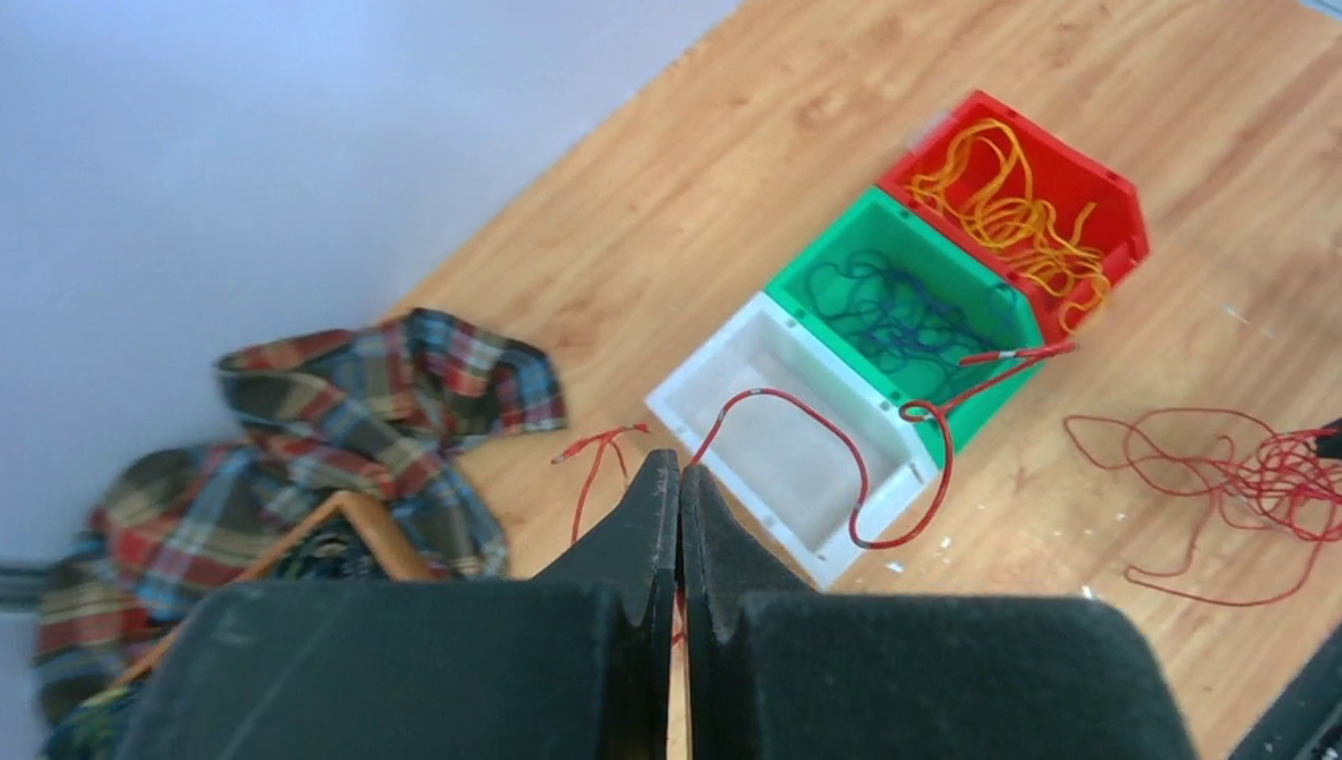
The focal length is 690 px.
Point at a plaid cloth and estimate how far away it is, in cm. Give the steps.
Position in the image: (361, 404)
Endpoints: (56, 567), (560, 398)
Span in pixels = √((560 - 56)² + (567 - 398)²) = 532 px
Physical span ≈ 39.8 cm
Depth = focal length · physical span / span in pixels = 690 · 39.8 / 532 = 51.6 cm
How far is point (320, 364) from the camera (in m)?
0.593
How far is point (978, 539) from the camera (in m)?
0.504
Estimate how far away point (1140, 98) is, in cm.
59.7
